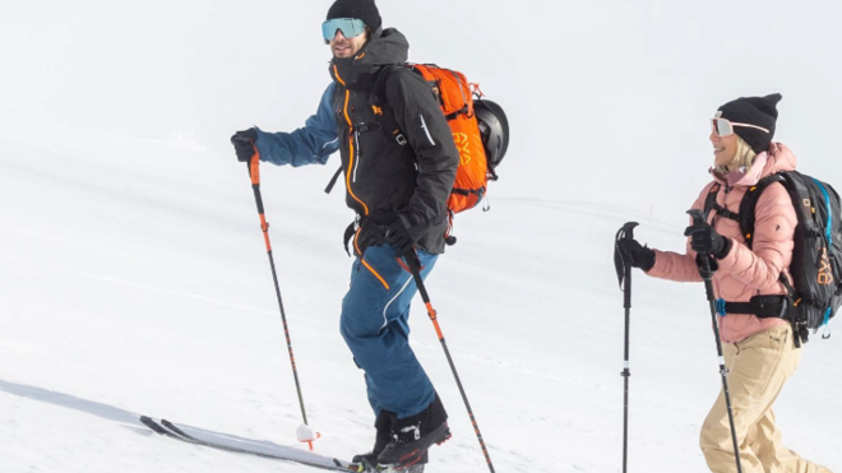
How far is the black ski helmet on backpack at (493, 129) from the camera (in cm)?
896.9
